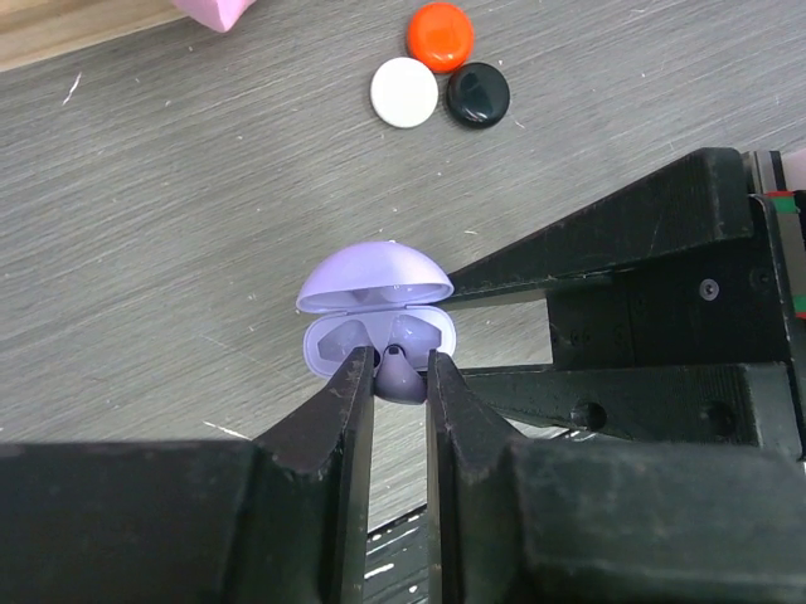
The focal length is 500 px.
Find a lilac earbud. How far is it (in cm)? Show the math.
Position in the image: (398, 384)
Edges: (401, 347), (401, 403)
Size in the image = 403 - 347 = 56 px
Actual size ≈ 1.6 cm
Distance from the camera = focal length * actual size / size in the image = 500 * 1.6 / 56 = 14.3 cm
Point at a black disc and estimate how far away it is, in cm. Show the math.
Position in the image: (476, 97)
Edges: (477, 63), (477, 127)
Size in the image = 127 - 63 = 64 px
Actual size ≈ 4.7 cm
Distance from the camera = focal length * actual size / size in the image = 500 * 4.7 / 64 = 36.7 cm
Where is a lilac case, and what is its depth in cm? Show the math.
Position in the image: (373, 290)
Edges: (308, 312), (432, 302)
Size in the image = sqrt((432 - 308)^2 + (312 - 302)^2) = 124 px
Actual size ≈ 4.0 cm
Distance from the camera = focal length * actual size / size in the image = 500 * 4.0 / 124 = 16.1 cm
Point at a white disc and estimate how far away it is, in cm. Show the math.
Position in the image: (404, 93)
Edges: (404, 58), (404, 127)
Size in the image = 127 - 58 = 69 px
Actual size ≈ 4.8 cm
Distance from the camera = focal length * actual size / size in the image = 500 * 4.8 / 69 = 34.8 cm
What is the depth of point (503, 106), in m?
0.368
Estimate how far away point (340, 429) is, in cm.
8.5
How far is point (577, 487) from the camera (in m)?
0.033
